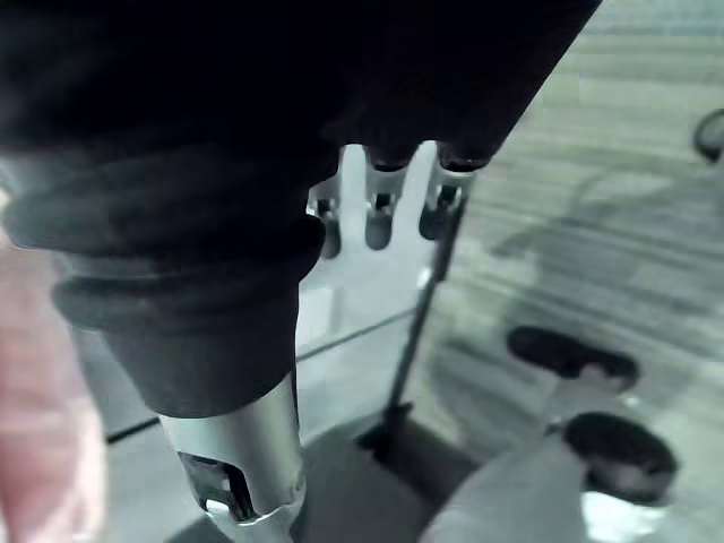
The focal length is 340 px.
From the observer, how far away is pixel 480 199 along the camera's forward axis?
0.661m

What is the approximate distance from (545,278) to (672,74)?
1.109 feet

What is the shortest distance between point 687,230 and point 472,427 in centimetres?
55.0

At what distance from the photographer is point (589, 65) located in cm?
51.9

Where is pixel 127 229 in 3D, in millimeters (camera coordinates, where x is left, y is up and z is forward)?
(31, 8, 47)

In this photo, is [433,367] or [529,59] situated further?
[433,367]

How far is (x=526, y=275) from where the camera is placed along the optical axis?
647mm

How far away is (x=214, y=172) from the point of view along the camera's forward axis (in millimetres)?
47

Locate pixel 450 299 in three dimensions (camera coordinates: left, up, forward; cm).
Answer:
(-21.4, -2.8, 75.0)

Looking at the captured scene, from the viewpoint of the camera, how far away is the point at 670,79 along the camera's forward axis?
0.471 metres

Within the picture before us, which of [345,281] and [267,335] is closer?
[267,335]

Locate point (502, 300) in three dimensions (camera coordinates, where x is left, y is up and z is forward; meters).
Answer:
(-0.298, -0.028, 0.684)

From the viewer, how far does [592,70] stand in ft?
1.706

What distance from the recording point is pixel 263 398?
7.4cm

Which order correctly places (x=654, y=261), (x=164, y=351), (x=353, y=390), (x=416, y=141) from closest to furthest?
1. (x=164, y=351)
2. (x=416, y=141)
3. (x=654, y=261)
4. (x=353, y=390)

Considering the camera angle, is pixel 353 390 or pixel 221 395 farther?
pixel 353 390

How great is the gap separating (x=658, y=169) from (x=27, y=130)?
2.270 ft

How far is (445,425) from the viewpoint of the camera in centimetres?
84.5

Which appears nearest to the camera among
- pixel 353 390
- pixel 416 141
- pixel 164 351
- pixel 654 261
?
pixel 164 351

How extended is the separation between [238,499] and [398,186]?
0.127 m

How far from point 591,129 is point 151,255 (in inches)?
26.68

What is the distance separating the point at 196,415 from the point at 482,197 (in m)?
0.679

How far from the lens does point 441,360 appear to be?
2.630 feet
